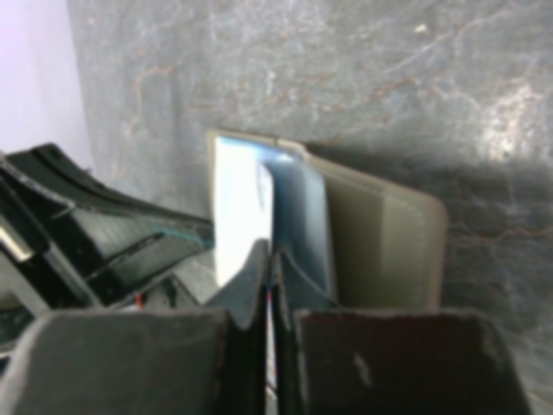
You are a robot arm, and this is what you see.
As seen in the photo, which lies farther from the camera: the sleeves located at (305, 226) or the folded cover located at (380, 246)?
The sleeves is the more distant one.
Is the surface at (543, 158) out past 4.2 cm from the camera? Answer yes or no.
Yes.
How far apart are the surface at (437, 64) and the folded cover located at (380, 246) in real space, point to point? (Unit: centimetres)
Just about 5.8 cm.
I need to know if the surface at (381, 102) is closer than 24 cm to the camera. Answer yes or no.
Yes.
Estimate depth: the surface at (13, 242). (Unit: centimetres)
Around 16.9 cm.
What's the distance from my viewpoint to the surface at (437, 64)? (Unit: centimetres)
About 9.6 cm from the camera.
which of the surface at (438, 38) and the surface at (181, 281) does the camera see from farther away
I think the surface at (181, 281).
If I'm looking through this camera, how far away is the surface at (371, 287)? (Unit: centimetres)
Estimated at 12.1 cm.
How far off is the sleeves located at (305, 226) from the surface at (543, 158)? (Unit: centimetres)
approx 8.1 cm
